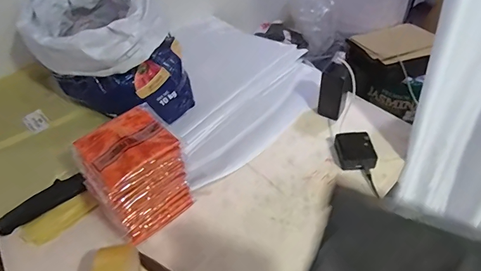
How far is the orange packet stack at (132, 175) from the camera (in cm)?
63.9
